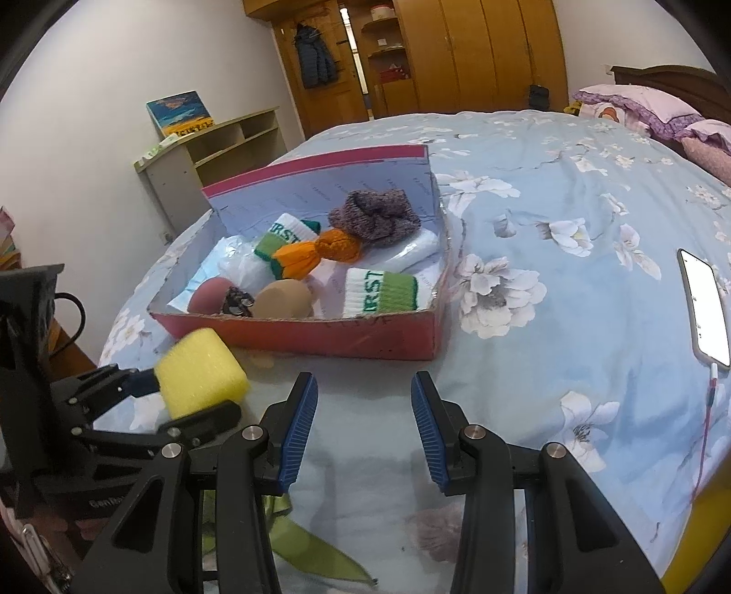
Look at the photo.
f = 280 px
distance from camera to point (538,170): 36.7 centimeters
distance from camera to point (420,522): 11.7 centimeters
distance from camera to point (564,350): 15.1 centimeters
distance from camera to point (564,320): 16.4 centimeters
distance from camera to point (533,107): 181.8 centimeters
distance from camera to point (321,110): 270.5 centimeters
